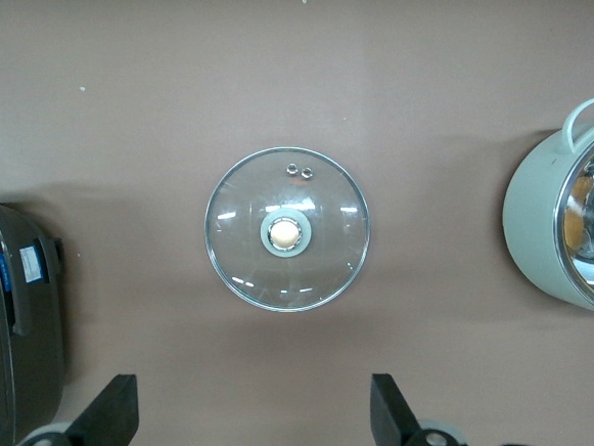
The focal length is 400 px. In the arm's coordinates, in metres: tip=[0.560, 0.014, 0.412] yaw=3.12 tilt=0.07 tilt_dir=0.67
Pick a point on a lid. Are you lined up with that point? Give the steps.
Lid: at (287, 226)
Where the gripper would land: (288, 243)
Offset right in the image ≈ 0.000 m
Offset up in the image ≈ 0.023 m
Image right, in the arm's axes = (cos(yaw), sin(yaw)) = (cos(3.12), sin(3.12)) = (-1.000, 0.022)
Image up, in the arm's axes = (-sin(yaw), cos(yaw)) = (-0.022, -1.000)
Move = offset right · image right + offset up · image up = 0.000 · (-1.000, 0.022) + 0.023 · (-0.022, -1.000) = (-0.001, -0.023) m
Target = tip + move = (0.560, 0.014) + (-0.001, -0.023) = (0.559, -0.009) m
Distance to move = √((-0.001)² + (-0.023)²) = 0.023 m
Lined up (within 0.02 m)? 0.023 ≥ 0.02, so no
